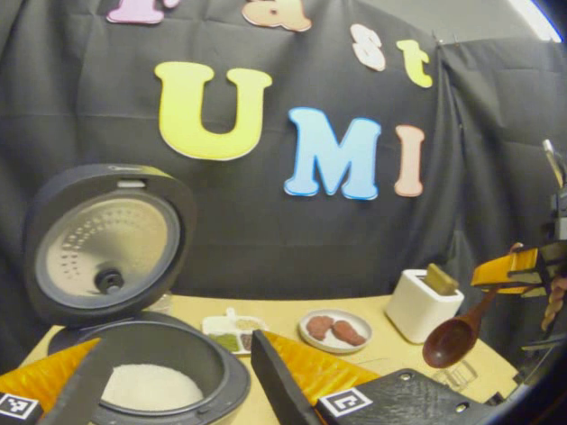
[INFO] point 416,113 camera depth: 108 cm
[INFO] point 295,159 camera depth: 90 cm
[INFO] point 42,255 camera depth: 23 cm
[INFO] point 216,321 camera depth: 68 cm
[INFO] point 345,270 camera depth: 107 cm
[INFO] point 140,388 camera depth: 32 cm
